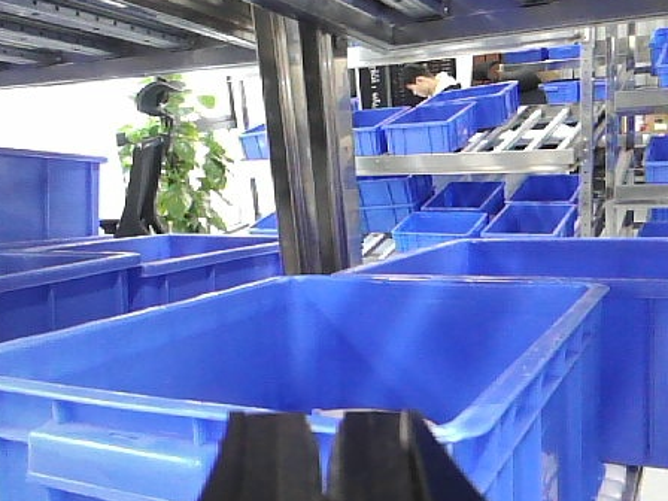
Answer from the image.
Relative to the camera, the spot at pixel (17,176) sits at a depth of 123.8cm.
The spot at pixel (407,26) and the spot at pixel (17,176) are 69.1cm apart.
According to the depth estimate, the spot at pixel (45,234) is 129.6cm from the camera.
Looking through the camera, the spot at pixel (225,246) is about 130.7cm away.
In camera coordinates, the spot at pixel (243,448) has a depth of 10.5cm.
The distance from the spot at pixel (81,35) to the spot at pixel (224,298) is 63.7cm.
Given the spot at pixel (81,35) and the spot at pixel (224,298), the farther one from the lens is the spot at pixel (81,35).
